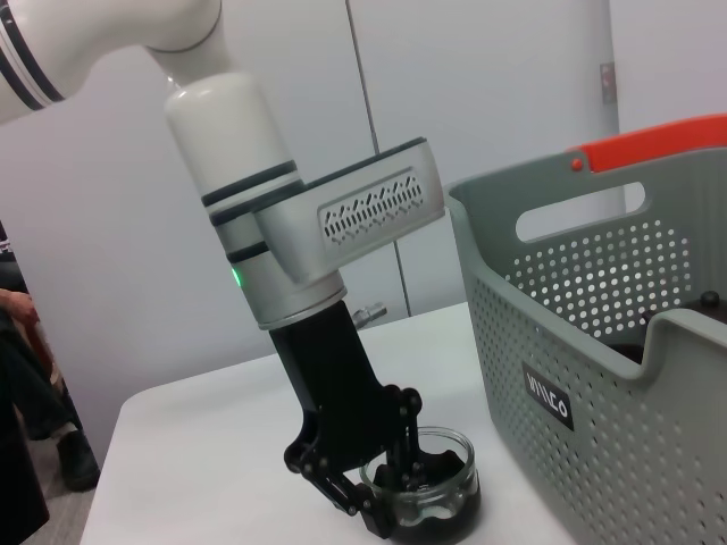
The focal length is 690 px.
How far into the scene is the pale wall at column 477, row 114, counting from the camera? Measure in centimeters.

76.1 centimeters.

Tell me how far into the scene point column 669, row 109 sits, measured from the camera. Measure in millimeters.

703 millimeters.

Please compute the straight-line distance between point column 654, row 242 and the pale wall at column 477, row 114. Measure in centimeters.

27.2 centimeters.

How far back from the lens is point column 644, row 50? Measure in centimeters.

71.1 centimeters.

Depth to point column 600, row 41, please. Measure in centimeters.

76.2 centimeters.

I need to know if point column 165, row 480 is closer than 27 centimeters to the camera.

Nope.

